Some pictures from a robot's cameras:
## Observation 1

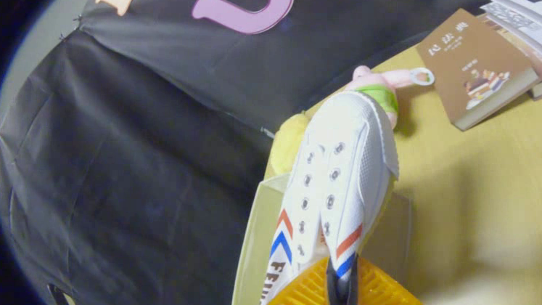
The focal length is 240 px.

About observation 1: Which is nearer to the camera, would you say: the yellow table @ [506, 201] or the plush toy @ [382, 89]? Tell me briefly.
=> The closer one is the yellow table.
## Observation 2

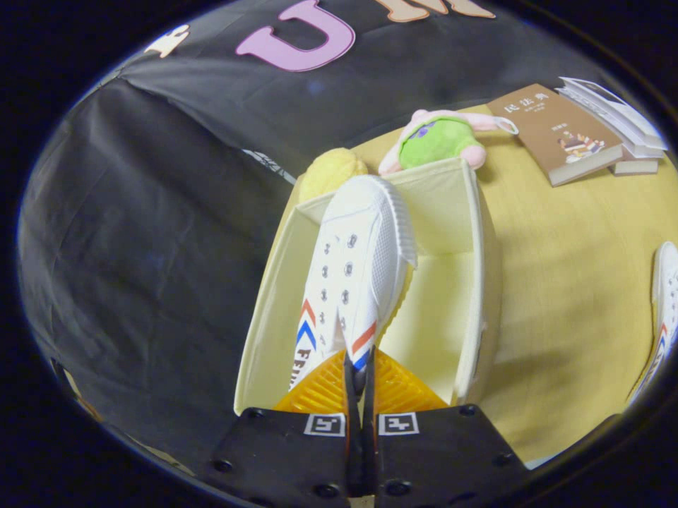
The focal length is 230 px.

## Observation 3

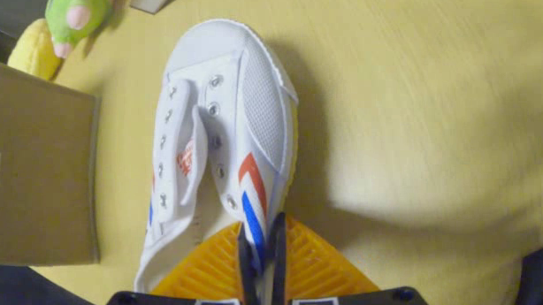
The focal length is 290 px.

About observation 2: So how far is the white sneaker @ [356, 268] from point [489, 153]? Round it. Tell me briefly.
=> roughly 38 centimetres
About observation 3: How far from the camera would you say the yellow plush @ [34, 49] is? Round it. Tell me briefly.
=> It's 42 centimetres away.
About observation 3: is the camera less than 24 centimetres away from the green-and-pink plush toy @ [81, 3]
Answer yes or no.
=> no
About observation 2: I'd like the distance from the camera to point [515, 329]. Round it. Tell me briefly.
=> Estimated at 20 centimetres.
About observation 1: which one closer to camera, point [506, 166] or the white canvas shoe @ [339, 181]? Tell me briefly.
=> The white canvas shoe @ [339, 181] is nearer.
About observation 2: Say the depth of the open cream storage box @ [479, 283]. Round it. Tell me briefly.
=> Roughly 10 centimetres from the viewpoint.
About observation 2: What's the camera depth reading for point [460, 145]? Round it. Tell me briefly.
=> Looks like 26 centimetres.
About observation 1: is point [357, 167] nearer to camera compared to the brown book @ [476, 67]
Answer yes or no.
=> yes
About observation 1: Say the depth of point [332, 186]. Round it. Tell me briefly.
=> Roughly 13 centimetres from the viewpoint.
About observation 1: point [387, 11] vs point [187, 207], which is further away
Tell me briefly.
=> Point [187, 207] is farther.
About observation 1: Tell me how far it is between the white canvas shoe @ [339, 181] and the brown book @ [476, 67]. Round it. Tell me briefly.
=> My estimate is 34 centimetres.
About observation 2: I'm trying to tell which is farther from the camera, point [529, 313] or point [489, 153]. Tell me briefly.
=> The more distant is point [489, 153].
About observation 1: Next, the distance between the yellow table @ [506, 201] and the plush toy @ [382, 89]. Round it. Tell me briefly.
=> roughly 30 centimetres
